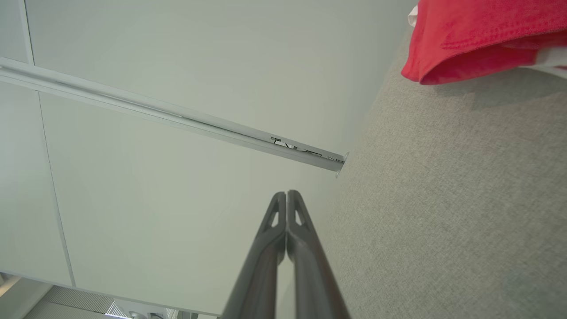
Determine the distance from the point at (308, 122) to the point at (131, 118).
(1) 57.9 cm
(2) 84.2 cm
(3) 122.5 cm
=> 1
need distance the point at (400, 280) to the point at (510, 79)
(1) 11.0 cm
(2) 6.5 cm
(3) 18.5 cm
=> 3
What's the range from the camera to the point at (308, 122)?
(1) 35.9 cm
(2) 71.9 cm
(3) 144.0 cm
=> 2
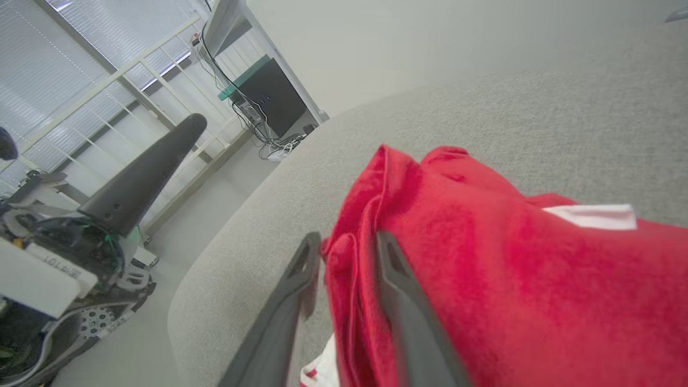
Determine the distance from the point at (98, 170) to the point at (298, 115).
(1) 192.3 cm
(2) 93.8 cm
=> 1
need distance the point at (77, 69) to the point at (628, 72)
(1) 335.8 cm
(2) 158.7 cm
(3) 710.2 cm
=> 1
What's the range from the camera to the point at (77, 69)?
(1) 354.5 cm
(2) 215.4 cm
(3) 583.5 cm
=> 2
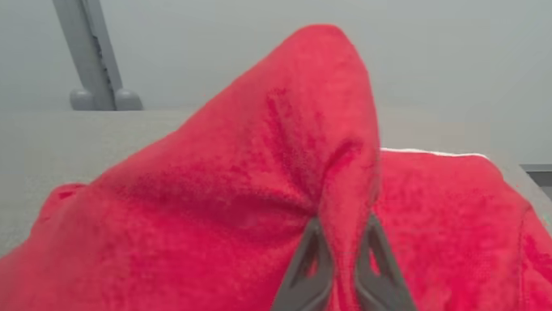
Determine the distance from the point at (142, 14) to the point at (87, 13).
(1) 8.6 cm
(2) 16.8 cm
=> 1
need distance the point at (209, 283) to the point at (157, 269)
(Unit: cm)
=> 1.7 cm
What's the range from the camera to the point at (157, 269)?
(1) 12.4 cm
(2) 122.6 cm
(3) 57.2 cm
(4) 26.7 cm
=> 1
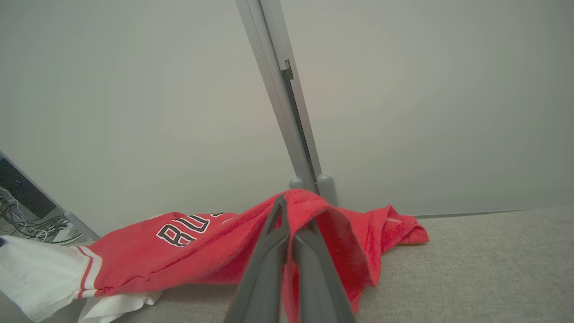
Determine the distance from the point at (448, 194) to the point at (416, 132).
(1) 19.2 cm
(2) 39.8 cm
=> 1
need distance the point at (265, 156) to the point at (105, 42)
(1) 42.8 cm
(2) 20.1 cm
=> 1
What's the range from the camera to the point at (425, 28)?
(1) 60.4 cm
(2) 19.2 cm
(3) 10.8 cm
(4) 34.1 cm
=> 4
